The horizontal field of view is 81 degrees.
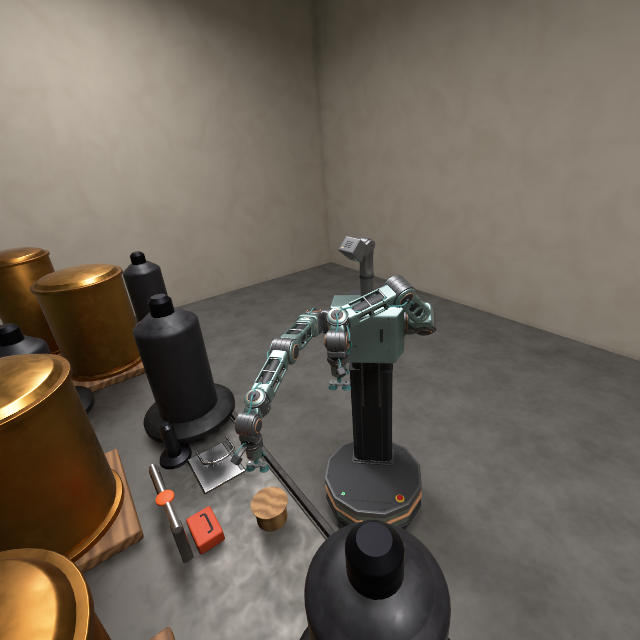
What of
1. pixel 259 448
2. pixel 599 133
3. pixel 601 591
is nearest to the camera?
pixel 259 448

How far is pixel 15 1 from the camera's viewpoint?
11.906 feet

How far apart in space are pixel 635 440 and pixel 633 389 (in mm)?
666

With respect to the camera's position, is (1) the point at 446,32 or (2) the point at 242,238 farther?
(2) the point at 242,238

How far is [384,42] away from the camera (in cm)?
452.4

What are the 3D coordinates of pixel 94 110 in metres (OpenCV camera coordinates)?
(-2.550, -2.369, 4.233)

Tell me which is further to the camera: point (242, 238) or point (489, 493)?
point (242, 238)

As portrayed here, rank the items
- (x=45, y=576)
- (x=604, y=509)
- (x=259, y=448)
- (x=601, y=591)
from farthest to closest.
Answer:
(x=604, y=509) → (x=601, y=591) → (x=259, y=448) → (x=45, y=576)

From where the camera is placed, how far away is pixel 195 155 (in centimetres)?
499.1

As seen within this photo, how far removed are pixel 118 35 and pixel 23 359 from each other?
15.072ft

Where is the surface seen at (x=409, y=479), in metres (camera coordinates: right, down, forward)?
(0.508, 0.905, 2.124)

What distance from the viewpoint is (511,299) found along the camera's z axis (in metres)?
4.22

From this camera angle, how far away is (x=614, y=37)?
9.395 feet

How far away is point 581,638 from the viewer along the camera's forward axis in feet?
5.31

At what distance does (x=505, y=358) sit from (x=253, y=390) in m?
3.12

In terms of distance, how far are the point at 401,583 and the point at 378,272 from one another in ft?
17.96

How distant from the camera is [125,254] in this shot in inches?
191.79

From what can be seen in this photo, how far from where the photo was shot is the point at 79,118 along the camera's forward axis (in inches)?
164.52

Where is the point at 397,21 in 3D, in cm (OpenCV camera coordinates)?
(89.0, -342.7, 429.8)

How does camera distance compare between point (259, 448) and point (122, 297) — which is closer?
point (259, 448)

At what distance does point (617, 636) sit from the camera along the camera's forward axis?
5.294ft

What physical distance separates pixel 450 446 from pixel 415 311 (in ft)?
5.30

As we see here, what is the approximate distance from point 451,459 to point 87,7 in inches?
219.31
